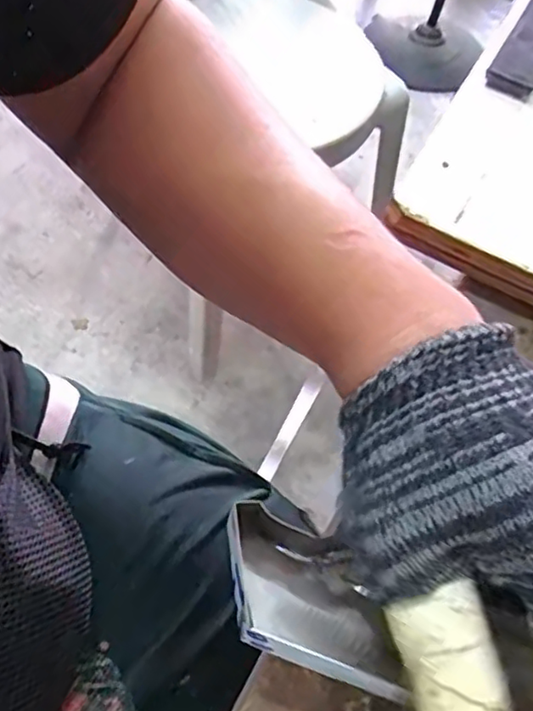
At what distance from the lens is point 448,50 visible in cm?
178.2

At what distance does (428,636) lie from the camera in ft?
0.60

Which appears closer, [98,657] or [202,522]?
[98,657]

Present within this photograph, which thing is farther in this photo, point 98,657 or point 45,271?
point 45,271

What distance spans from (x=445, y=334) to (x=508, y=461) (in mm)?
49

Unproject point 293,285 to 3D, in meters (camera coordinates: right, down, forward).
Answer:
(0.009, -0.026, 0.252)

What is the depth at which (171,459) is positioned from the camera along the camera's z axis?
0.42 m

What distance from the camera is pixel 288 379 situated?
4.103 feet

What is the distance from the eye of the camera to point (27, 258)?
129.9 centimetres

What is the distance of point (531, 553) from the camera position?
181mm

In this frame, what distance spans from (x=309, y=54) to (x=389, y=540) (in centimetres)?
112.3

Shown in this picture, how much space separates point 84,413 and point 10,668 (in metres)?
0.17

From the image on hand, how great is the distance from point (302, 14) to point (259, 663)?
114.5cm

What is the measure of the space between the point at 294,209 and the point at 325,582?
145 mm

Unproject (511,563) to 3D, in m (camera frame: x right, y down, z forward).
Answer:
(0.069, 0.060, 0.186)

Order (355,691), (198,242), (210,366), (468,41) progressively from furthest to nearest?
(468,41)
(210,366)
(198,242)
(355,691)

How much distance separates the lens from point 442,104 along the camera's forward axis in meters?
1.69

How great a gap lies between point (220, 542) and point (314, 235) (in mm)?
222

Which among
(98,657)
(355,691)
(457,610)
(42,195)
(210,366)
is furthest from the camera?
(42,195)

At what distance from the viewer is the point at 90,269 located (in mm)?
1314

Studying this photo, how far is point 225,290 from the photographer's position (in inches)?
11.36

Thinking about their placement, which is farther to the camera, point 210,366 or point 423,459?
point 210,366

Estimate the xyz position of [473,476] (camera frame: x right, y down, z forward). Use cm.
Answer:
(5.9, 3.6, 18.9)
